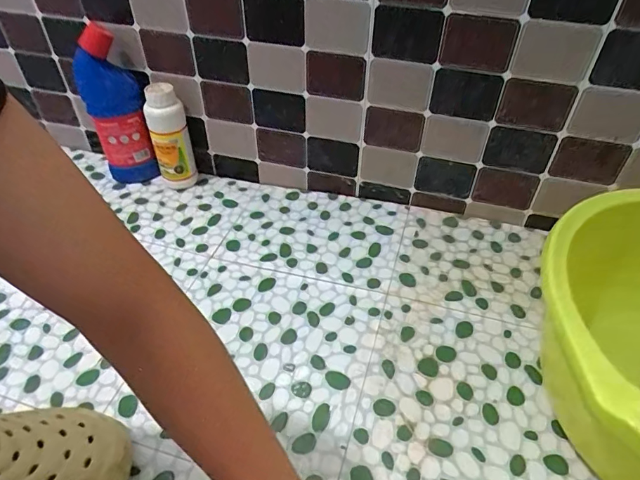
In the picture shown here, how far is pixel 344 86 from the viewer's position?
2.275ft

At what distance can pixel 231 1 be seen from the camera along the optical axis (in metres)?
0.66

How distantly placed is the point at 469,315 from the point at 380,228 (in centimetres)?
22.6

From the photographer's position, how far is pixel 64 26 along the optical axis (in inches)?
29.49

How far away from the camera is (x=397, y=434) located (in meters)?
0.51

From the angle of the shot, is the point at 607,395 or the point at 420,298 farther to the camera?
the point at 420,298

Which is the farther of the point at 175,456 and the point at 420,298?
the point at 420,298

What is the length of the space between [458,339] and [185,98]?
63.6 centimetres

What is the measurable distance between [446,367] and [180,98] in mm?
659

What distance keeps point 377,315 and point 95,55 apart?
2.145 feet

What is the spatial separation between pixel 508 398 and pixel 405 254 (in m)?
0.28

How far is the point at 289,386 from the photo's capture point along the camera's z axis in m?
0.57

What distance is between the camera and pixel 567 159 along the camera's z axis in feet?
2.18

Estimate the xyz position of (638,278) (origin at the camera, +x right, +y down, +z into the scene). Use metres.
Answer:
(0.402, 0.049, 0.550)

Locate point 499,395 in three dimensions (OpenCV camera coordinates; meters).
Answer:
(0.226, 0.196, 0.552)

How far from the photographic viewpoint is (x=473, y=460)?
49.4 centimetres

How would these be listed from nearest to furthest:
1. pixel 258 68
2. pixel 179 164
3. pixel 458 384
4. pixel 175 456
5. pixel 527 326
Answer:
pixel 175 456 → pixel 458 384 → pixel 527 326 → pixel 258 68 → pixel 179 164

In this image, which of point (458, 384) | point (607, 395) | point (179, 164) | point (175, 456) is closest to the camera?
point (607, 395)

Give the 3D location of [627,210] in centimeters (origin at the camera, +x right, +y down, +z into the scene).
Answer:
(36.9, -3.5, 52.3)

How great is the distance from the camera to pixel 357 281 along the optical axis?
69.5 centimetres

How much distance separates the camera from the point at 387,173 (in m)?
0.79

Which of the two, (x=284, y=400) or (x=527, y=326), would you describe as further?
(x=527, y=326)

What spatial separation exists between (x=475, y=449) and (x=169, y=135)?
68.9 cm
